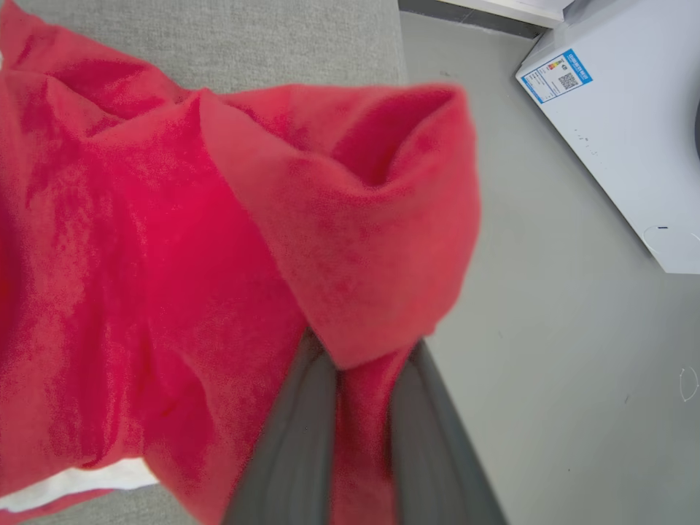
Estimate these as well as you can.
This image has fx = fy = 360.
<question>Depth of the spot at pixel (157, 187) from the viewer? Answer in a sentence.</question>
<answer>The estimated depth of the spot at pixel (157, 187) from the camera is 134 mm.</answer>
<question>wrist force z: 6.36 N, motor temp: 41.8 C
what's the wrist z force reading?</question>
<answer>6.36 N</answer>
<question>Camera-to-washing machine located at (620, 161) range? Answer in a sentence.</question>
<answer>From the viewpoint of this photo, the washing machine located at (620, 161) is 704 mm away.</answer>
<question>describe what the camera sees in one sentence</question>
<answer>A gripper holds a bunched piece of red cloth near a grey fabric surface, with a grey floor and a white appliance-like object at the upper right.</answer>
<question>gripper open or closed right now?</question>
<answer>Closed on some fabric</answer>
<question>The floor located at (547, 327) is further than the spot at pixel (173, 146) by how much? Answer in a sentence.</question>
<answer>The additional distance from the camera to the floor located at (547, 327), beyond the spot at pixel (173, 146), is 619 mm.</answer>
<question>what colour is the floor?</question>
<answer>The floor is grey.</answer>
<question>Of the two, the spot at pixel (664, 421) and the spot at pixel (696, 216), which is closest to the camera? Answer in a sentence.</question>
<answer>When the spot at pixel (664, 421) and the spot at pixel (696, 216) are compared by distance to the camera, the closer is the spot at pixel (696, 216).</answer>
